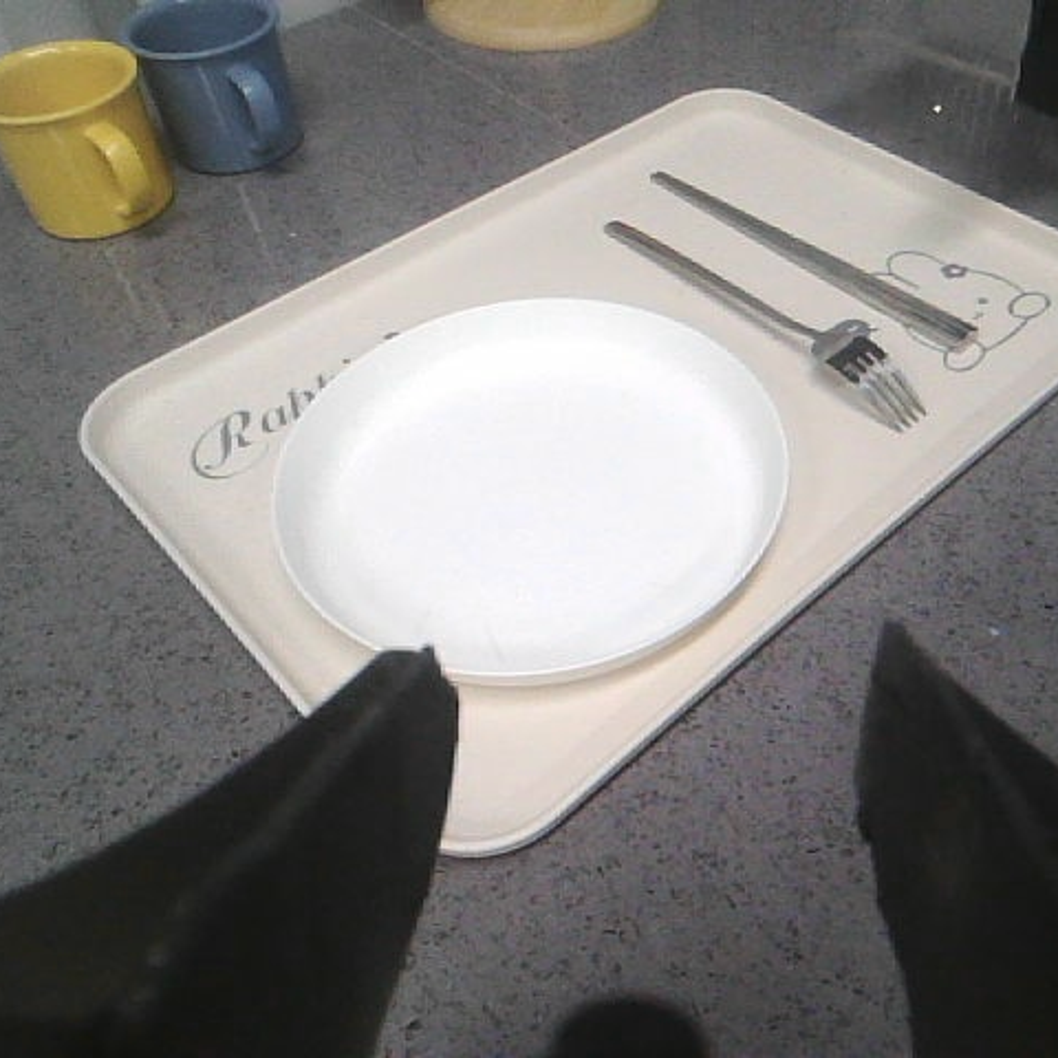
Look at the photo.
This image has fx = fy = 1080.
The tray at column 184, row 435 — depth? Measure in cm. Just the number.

42.9

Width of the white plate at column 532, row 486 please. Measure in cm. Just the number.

18.1

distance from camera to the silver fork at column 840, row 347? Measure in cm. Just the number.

43.7

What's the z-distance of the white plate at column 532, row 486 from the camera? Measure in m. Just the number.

0.403

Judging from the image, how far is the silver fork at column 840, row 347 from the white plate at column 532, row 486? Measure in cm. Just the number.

13.8

